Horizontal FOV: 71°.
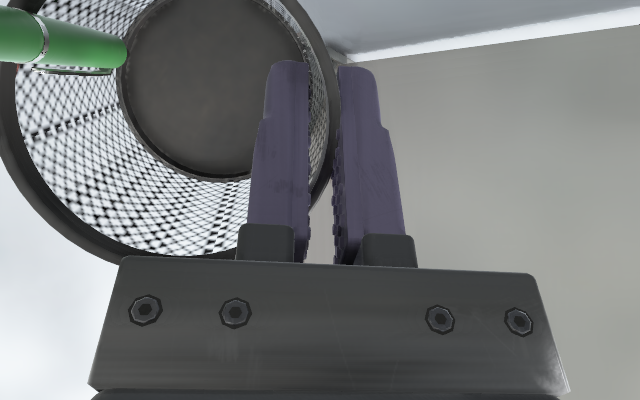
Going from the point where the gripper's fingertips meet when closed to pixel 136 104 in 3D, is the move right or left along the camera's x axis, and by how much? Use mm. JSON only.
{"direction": "left", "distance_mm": 80}

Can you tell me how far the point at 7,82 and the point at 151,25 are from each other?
0.09 m

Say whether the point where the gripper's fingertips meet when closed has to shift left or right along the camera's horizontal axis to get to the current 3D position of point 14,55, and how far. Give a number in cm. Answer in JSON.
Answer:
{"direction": "left", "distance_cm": 5.7}

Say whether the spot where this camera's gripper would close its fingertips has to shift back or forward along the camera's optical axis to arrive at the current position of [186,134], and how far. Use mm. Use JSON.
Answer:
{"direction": "forward", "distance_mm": 74}

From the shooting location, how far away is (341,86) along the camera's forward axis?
4.51 inches

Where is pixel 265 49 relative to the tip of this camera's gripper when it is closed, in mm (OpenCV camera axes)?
(-23, -33, 65)

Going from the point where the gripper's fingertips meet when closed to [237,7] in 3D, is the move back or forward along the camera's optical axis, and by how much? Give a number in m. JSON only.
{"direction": "forward", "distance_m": 0.059}

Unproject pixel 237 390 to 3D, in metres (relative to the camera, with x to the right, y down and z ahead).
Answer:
(-0.011, 0.026, 0.061)

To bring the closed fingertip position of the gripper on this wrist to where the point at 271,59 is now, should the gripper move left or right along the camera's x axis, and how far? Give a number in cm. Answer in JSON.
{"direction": "left", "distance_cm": 2.1}

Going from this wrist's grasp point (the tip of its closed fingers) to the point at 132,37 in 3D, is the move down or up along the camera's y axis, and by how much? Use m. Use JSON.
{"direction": "up", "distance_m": 0.034}

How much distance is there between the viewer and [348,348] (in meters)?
0.07

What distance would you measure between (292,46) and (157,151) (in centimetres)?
7.5

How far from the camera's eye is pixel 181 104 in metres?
0.20

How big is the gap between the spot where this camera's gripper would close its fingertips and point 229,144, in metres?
0.09

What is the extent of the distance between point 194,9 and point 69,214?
0.354 feet

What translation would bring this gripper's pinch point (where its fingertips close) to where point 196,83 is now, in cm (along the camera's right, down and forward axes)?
(-5.4, -1.9, 6.7)

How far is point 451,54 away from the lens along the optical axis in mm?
447

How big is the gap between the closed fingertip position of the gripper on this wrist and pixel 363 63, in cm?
48.8

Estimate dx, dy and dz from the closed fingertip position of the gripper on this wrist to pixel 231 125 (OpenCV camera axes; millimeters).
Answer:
(-40, -2, 75)

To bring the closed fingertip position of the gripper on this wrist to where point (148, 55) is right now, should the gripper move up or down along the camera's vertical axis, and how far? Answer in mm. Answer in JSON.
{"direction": "up", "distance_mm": 29}
